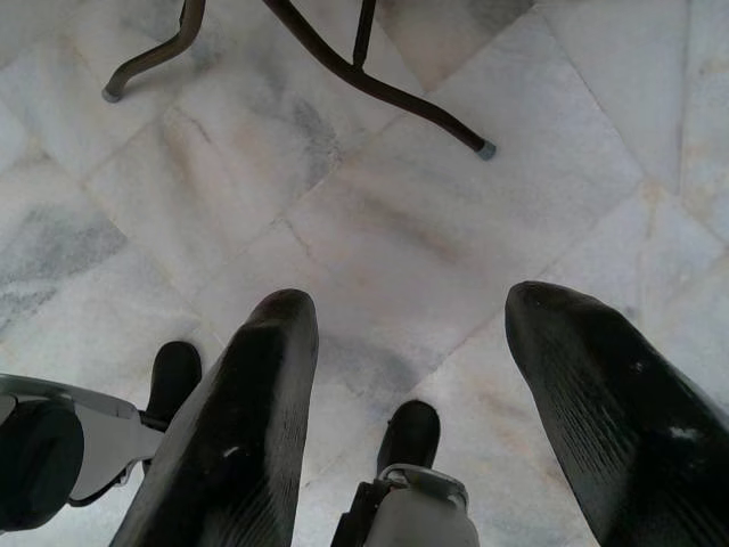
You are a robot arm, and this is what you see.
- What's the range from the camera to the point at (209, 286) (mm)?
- About 684 mm.
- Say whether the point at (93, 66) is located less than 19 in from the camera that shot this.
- No.
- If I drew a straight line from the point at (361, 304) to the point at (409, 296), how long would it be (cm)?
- About 7.0 cm.
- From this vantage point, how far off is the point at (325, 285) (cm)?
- About 67.6 cm.
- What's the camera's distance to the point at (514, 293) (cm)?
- About 10.2 cm.
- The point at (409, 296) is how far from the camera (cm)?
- About 66.7 cm.
